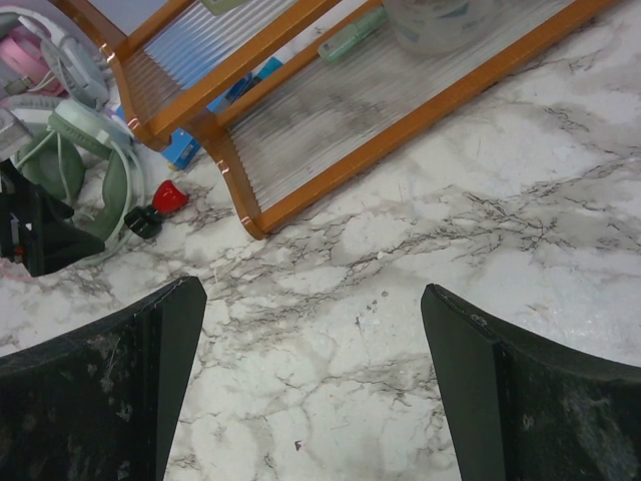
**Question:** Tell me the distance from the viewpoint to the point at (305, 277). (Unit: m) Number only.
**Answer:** 0.399

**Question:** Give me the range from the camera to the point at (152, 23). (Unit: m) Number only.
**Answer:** 0.367

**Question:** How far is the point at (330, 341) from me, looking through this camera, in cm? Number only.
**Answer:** 36.7

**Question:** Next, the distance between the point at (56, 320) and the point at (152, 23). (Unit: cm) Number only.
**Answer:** 41.9

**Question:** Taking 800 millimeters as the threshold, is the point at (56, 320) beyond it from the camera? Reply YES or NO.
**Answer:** NO.

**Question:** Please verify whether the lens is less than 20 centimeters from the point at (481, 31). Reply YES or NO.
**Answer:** NO.

